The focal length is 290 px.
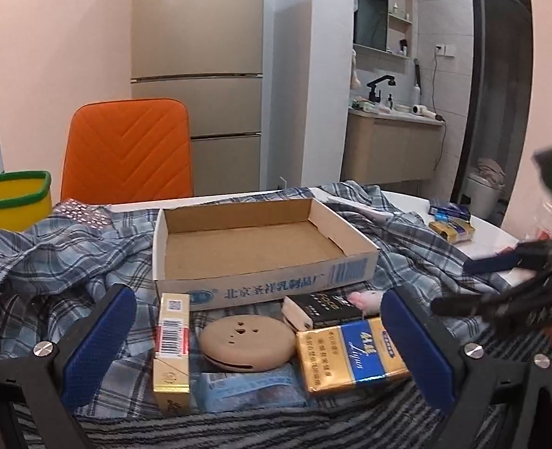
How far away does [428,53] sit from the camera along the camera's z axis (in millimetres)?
1728

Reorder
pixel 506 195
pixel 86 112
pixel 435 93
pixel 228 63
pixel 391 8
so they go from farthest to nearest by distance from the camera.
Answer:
pixel 506 195 → pixel 435 93 → pixel 391 8 → pixel 228 63 → pixel 86 112

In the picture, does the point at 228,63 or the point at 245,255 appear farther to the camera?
the point at 228,63

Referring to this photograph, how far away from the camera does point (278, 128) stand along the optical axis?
5.250 ft

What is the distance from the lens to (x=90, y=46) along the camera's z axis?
108.3 cm

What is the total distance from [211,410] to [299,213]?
0.346 metres

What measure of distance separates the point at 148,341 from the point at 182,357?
0.311 ft

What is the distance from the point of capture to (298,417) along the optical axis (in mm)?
166

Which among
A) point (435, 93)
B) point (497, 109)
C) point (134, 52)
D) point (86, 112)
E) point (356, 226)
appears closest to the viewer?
point (356, 226)

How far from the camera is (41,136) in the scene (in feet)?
3.873

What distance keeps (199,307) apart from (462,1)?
2378 millimetres

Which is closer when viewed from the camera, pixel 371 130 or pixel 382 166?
pixel 371 130

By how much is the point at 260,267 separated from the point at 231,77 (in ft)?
3.030

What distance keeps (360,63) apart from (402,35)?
0.495m

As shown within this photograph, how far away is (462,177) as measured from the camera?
1803mm

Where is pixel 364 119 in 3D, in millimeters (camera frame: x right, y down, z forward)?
(473, -543, 1420)

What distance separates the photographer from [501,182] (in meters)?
1.909

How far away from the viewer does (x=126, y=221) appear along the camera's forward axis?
0.424 meters

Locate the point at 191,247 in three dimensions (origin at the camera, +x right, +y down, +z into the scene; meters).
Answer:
(-0.113, 0.032, 0.381)

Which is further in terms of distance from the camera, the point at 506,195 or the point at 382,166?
the point at 506,195

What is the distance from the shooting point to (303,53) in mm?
1218

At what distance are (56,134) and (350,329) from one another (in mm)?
1715

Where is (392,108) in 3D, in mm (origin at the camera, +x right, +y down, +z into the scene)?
(881, -842, 1930)
